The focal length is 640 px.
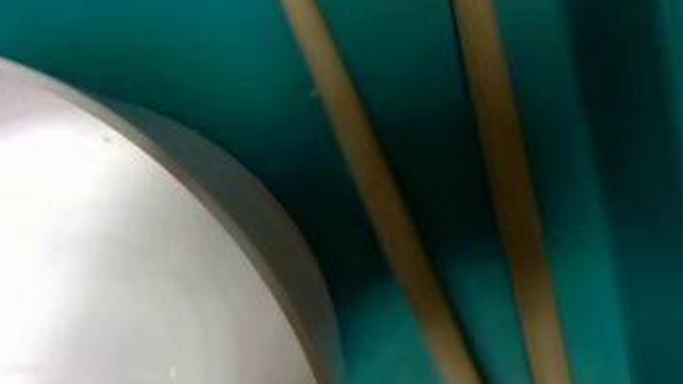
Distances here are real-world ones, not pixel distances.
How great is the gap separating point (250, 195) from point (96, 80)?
0.133 ft

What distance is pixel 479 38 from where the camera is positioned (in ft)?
0.363

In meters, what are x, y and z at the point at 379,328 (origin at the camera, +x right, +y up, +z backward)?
(0.008, -0.027, -0.125)

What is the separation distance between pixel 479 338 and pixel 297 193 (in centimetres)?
4.5

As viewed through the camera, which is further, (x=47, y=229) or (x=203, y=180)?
(x=47, y=229)

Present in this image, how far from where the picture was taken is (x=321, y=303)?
120 mm

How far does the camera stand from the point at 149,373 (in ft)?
0.434

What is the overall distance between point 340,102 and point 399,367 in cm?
5.3

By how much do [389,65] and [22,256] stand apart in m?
0.084

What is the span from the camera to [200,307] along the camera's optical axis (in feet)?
0.419

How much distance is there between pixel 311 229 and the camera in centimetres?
12.4

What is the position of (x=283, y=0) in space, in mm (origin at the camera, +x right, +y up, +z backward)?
(-10, 35, -115)

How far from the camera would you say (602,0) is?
0.103m

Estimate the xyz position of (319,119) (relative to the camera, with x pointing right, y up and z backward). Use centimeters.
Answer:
(-0.4, 1.4, -12.0)

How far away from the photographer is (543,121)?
0.113 metres

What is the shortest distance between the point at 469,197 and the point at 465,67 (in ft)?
0.078

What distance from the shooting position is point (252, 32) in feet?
0.388

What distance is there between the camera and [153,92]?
12.4 centimetres

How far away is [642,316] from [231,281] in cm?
7.7
